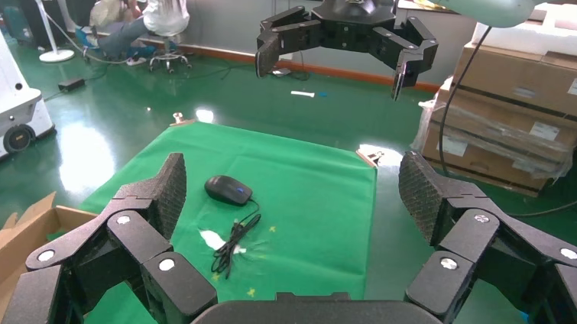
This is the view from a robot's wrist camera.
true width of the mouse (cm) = 5.3
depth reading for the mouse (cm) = 68.4
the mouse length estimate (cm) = 10.1
